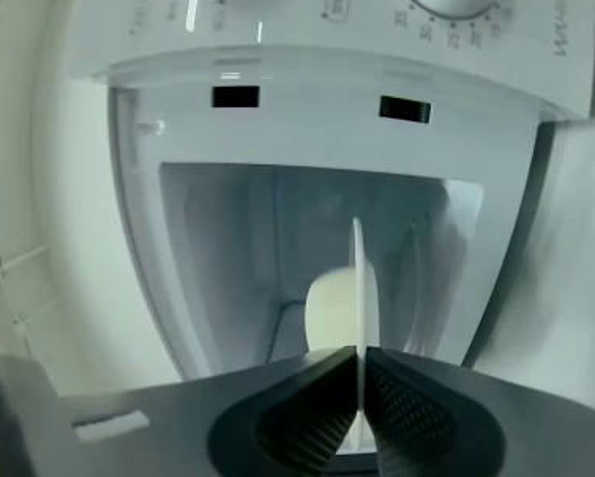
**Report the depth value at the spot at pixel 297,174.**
14.2 in, roughly.

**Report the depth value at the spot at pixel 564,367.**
2.7 in, roughly.

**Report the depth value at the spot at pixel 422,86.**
3.3 in, roughly.

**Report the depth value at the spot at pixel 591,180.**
2.3 in, roughly.

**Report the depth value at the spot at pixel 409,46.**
2.5 in, roughly.

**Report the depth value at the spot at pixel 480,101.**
3.2 in, roughly.

